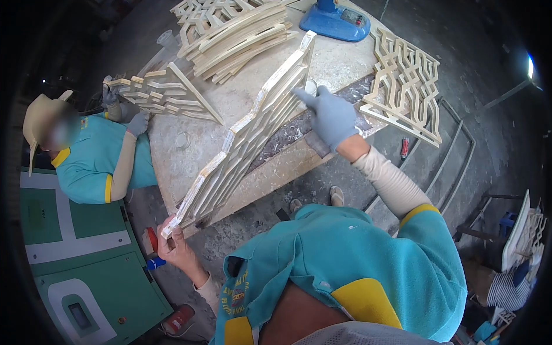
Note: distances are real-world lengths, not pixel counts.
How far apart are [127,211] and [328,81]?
242.4cm

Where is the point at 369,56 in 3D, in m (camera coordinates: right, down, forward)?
(0.360, -0.456, 0.523)

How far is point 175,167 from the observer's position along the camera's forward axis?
646mm

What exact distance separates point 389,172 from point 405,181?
41 millimetres

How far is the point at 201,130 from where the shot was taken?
63.5 cm

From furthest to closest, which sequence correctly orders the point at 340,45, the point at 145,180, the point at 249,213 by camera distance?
the point at 249,213, the point at 145,180, the point at 340,45

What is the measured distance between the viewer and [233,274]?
0.871 feet

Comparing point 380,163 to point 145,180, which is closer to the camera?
point 380,163

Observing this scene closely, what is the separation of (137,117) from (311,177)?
3.932 feet

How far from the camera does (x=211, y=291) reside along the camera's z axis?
30.2 cm

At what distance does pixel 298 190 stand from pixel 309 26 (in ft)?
3.67

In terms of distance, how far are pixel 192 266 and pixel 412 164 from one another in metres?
1.59

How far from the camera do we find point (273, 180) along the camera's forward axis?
1.813 feet

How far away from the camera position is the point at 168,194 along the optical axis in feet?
2.15

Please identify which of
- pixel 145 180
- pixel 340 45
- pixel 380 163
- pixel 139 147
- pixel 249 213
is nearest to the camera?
pixel 380 163

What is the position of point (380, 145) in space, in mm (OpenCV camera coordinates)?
(854, -223, 1284)

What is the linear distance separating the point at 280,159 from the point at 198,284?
0.42 m

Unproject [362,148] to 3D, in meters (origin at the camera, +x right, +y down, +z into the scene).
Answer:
(0.148, -0.042, 0.281)

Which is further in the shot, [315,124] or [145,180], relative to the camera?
[145,180]

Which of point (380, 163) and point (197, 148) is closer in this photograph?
point (380, 163)

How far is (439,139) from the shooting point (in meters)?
0.42

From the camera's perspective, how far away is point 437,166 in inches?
43.91

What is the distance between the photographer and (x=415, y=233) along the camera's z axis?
0.21 meters
